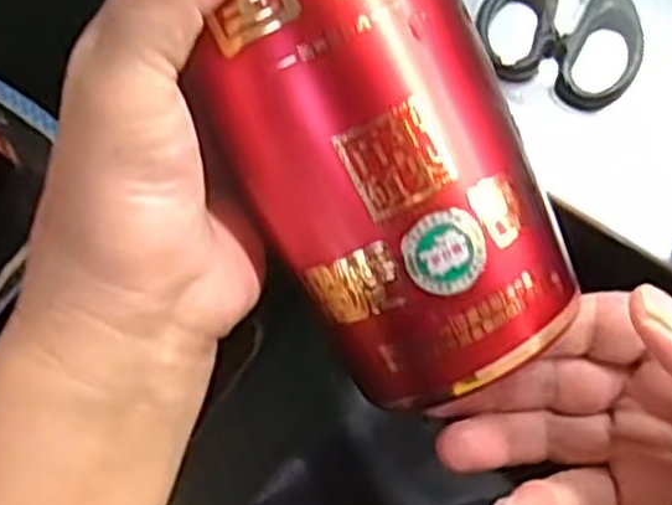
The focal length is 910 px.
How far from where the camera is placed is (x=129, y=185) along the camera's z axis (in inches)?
8.78

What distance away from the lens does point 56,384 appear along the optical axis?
23.1cm

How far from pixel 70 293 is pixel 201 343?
0.039 metres

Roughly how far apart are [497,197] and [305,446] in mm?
195

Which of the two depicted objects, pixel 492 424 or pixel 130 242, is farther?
pixel 492 424

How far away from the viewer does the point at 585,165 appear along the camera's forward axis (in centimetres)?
34.5

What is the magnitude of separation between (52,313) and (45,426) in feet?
0.089

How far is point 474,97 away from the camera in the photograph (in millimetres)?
256

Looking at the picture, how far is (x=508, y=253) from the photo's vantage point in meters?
0.258

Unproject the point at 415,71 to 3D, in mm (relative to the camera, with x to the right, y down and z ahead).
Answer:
(22, -51, 252)

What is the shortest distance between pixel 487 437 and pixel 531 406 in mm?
19

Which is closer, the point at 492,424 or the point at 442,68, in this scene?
the point at 442,68

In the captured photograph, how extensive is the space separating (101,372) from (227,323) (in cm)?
3.8

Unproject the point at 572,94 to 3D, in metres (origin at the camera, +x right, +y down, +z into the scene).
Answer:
(0.094, -0.063, 0.351)

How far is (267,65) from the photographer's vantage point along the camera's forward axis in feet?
0.790

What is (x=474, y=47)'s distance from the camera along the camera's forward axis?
0.257 meters

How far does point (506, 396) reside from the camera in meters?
0.287

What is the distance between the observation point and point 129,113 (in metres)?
0.219

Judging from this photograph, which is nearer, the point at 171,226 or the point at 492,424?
the point at 171,226

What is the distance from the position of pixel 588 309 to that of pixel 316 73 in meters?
0.113

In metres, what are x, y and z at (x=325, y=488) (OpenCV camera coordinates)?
(-0.004, 0.105, 0.416)

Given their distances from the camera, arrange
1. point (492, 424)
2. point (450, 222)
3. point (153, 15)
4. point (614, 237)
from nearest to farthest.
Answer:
point (153, 15) < point (450, 222) < point (492, 424) < point (614, 237)

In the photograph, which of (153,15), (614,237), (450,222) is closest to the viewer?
(153,15)
